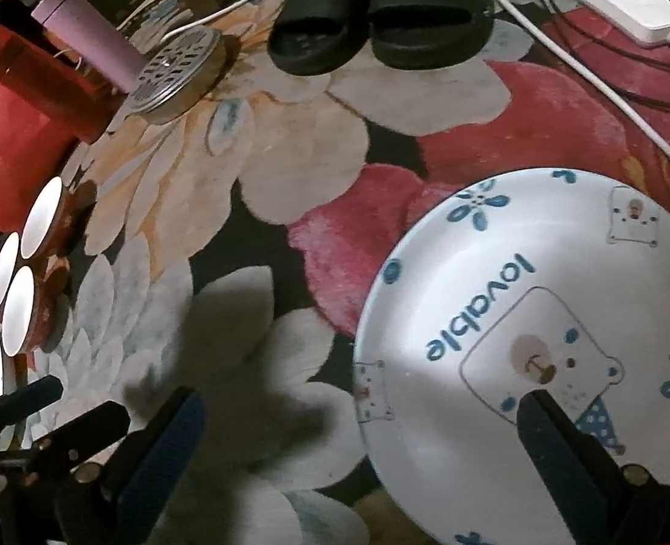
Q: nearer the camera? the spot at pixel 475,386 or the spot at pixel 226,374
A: spot at pixel 475,386
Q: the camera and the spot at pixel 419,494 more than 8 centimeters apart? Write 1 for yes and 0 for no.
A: 1
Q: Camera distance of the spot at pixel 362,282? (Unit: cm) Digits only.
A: 22.4
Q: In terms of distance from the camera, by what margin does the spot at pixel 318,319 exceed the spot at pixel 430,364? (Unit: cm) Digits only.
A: 5.1
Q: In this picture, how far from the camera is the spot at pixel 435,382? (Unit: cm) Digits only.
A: 17.0
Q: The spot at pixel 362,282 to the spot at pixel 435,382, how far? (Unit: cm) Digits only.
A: 7.8
